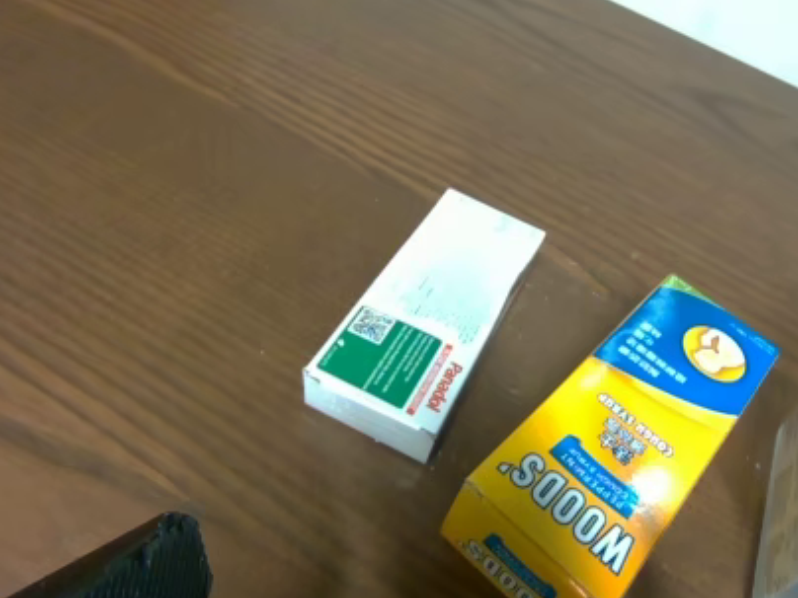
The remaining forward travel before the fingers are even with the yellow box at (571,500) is eighty-two millimetres.
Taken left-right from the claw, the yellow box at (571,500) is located twenty-four millimetres to the right.
